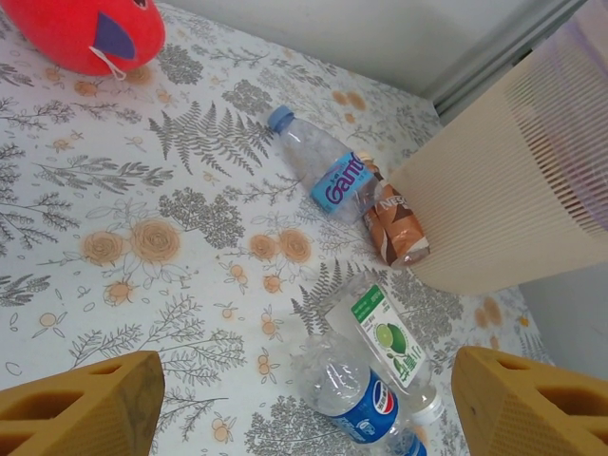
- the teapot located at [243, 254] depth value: Not in this picture.
- bin wall pixel: [503, 209]
